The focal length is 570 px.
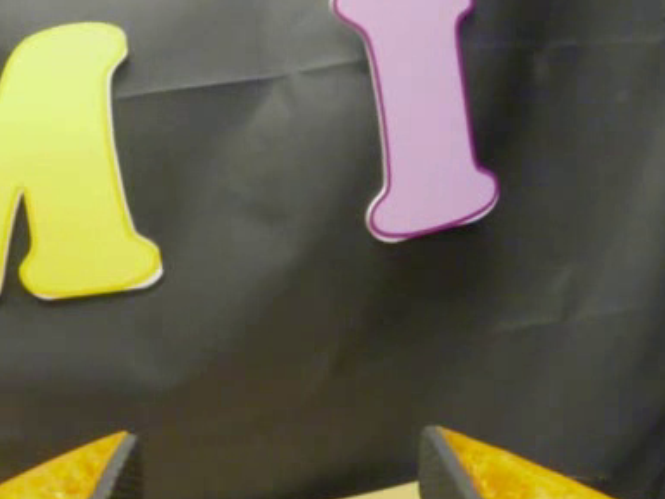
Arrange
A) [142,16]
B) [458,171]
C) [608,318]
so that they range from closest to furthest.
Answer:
1. [142,16]
2. [458,171]
3. [608,318]

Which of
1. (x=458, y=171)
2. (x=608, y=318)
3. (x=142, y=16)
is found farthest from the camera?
(x=608, y=318)

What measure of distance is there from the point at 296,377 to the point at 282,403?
3.9 centimetres

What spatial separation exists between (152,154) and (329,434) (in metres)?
0.410

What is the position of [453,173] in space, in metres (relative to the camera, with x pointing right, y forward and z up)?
(0.132, 0.584, 0.091)

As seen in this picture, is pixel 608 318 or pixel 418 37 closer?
pixel 418 37

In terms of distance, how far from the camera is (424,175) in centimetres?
57.4

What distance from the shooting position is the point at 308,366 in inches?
23.13

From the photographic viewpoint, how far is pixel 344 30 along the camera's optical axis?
0.539 meters

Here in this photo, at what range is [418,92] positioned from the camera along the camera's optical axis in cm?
55.9

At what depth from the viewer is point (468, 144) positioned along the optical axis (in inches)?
23.00

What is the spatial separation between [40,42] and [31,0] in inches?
2.47

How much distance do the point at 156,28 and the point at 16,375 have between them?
438mm

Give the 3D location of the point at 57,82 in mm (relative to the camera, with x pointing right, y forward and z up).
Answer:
(-271, 478, 187)

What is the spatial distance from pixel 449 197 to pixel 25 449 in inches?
22.63

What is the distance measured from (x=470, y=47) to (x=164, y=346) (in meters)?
0.490

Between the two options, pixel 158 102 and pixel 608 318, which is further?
pixel 608 318

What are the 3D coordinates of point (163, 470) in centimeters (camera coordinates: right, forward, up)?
(-18.7, 57.2, -29.2)

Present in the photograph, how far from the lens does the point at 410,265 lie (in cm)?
59.6

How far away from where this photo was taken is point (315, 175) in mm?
545

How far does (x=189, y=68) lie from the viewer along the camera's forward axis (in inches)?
20.10

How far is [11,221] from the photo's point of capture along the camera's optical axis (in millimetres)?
480
